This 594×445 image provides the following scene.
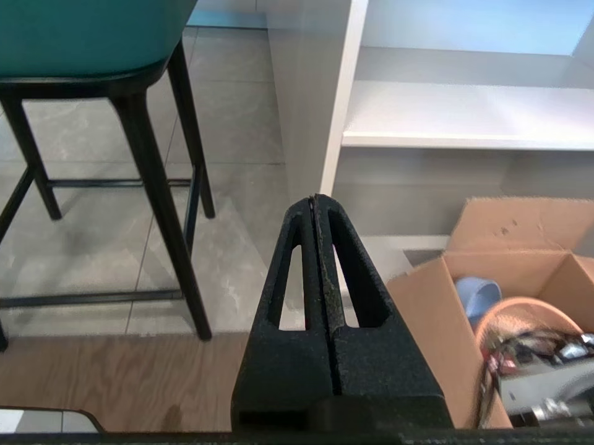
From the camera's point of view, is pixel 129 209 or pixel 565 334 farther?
pixel 129 209

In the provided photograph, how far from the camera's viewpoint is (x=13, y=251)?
92.8 cm

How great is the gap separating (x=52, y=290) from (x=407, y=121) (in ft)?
2.665

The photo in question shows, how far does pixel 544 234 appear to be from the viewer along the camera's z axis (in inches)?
28.31

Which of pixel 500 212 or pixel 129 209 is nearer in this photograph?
pixel 500 212

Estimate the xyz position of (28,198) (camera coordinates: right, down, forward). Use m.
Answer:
(-0.741, -0.068, 1.065)

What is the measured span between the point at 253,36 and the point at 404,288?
1.761 meters

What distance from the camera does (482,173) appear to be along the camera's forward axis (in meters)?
1.063

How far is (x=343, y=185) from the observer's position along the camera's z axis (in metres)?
1.037

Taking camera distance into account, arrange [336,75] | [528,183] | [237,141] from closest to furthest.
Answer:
[336,75], [528,183], [237,141]

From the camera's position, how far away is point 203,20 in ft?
6.760

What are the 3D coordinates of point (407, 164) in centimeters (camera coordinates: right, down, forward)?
(28.3, -14.9, 102.9)

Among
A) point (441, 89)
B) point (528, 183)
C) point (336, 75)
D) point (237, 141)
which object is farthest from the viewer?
point (237, 141)

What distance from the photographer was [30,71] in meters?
0.405

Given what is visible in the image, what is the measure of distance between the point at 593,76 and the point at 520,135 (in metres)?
0.342

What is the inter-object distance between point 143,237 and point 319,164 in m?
0.590

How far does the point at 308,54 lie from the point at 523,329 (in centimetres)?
62.7

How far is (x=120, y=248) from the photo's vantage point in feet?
3.170

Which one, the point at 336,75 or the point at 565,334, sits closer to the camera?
the point at 336,75

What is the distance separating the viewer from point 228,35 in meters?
2.045

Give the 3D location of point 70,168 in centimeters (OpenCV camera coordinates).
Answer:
(-68.4, -16.4, 117.4)

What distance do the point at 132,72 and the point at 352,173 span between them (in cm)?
67.5

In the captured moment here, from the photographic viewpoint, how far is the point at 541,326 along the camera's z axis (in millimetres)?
721
